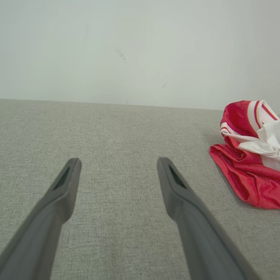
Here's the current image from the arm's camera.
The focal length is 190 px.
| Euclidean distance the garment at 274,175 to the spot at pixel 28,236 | 28.1cm. |
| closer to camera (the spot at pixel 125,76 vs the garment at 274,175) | The garment at 274,175. |
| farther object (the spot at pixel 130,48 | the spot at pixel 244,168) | The spot at pixel 130,48. |
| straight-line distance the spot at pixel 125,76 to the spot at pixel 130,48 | 8.5cm. |
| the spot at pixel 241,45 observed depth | 64.4cm. |
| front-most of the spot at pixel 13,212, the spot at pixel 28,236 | The spot at pixel 28,236. |
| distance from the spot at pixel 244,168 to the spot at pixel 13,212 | 27.3cm. |
